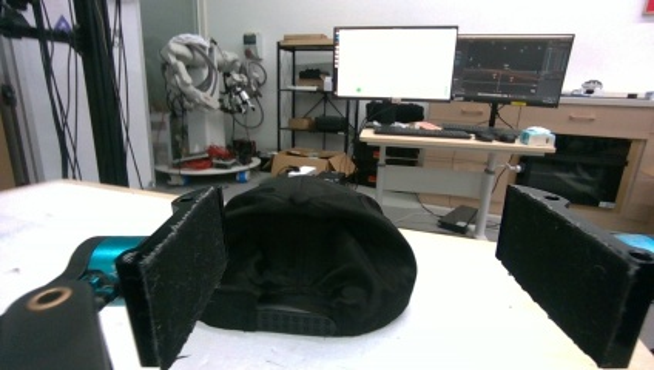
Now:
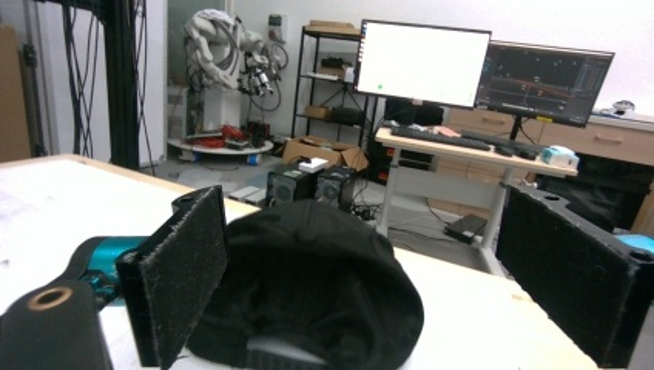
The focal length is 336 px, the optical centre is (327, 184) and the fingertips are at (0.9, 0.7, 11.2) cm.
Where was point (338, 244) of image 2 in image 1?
[329, 203]
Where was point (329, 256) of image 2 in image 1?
[323, 216]
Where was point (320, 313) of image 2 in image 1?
[321, 273]
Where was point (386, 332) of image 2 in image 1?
[383, 279]
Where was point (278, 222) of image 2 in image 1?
[273, 192]
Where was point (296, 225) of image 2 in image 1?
[290, 193]
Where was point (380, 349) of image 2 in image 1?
[379, 294]
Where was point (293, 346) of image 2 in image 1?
[299, 308]
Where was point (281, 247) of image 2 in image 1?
[278, 211]
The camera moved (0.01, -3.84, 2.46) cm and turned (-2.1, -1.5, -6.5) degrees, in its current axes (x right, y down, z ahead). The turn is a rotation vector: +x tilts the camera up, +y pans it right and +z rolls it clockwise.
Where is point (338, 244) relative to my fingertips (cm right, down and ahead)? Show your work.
Same point in image 1: (329, 203)
Lens distortion: small
With the camera's turn undone = (329, 203) rotated by (2.1, 1.5, 6.5) degrees = (336, 191)
Disparity in y = 191 - 244 = -53 px
Pixels from centre = 191 - 184 = 7 px
Depth = (focal length * move down - pixels from centre * move ahead) / disparity = (336 * (-3.84) - 7 * 2.46) / (-53) = (-1290.24 - 17.22) / (-53) = -1307.46 / (-53) = 24.7 cm
Right of the camera = (x - centre x) * depth / focal length = (338 - 327) * 24.7 / 336 = 0.8 cm
Down from the camera = (y - centre y) * depth / focal length = (244 - 184) * 24.7 / 336 = 4.4 cm
Offset = (right, down, depth) - fingertips = (0.8, 4.4, 24.7) - (0.9, 0.7, 11.2) = (-0.1, 3.7, 13.5) cm
Is that point where the fingertips would close? no
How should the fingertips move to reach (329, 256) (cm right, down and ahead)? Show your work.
Same point in image 1: (323, 216)
Lens distortion: small
With the camera's turn undone = (323, 216) rotated by (2.1, 1.5, 6.5) degrees = (329, 203)
Disparity in y = 203 - 256 = -53 px
Pixels from centre = 203 - 184 = 19 px
Depth = (focal length * move down - pixels from centre * move ahead) / disparity = (336 * (-3.84) - 19 * 2.46) / (-53) = (-1290.24 - 46.74) / (-53) = -1336.98 / (-53) = 25.2 cm
Right of the camera = (x - centre x) * depth / focal length = (329 - 327) * 25.2 / 336 = 0.1 cm
Down from the camera = (y - centre y) * depth / focal length = (256 - 184) * 25.2 / 336 = 5.4 cm
Offset = (right, down, depth) - fingertips = (0.1, 5.4, 25.2) - (0.9, 0.7, 11.2) = (-0.8, 4.7, 14.0) cm
Is that point where the fingertips would close? no
